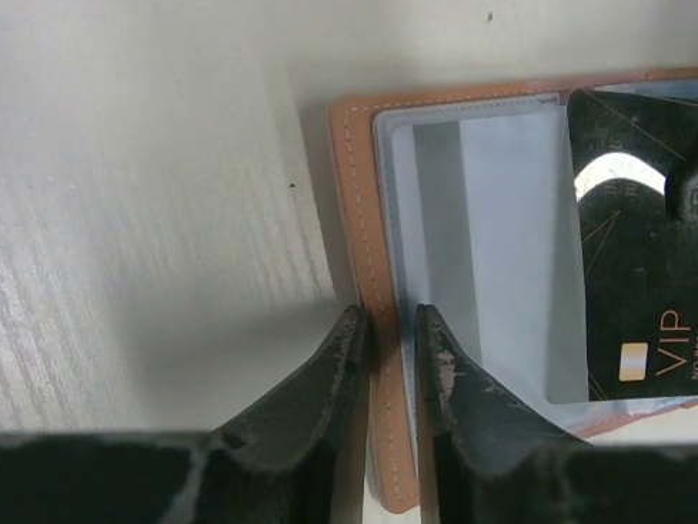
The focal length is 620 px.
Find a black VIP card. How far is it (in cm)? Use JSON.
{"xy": [653, 256], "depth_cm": 17.1}
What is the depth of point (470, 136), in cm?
15.5
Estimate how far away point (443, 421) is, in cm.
8.1
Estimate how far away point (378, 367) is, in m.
0.151
